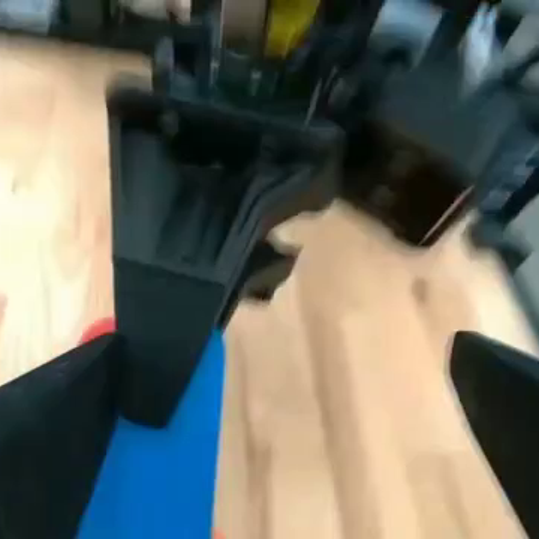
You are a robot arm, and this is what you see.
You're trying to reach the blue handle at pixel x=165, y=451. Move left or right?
left
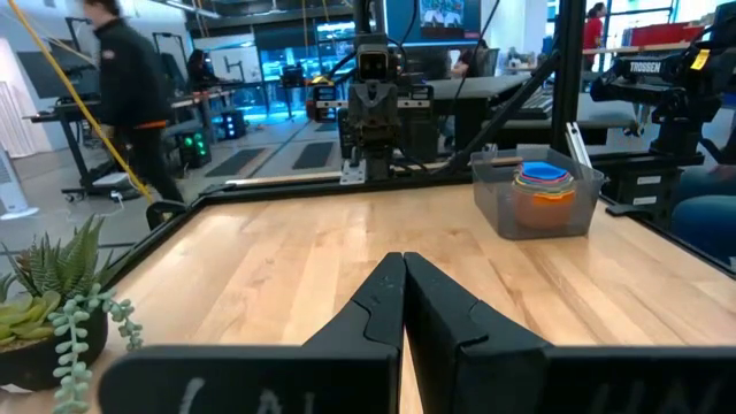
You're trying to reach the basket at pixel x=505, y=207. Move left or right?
right
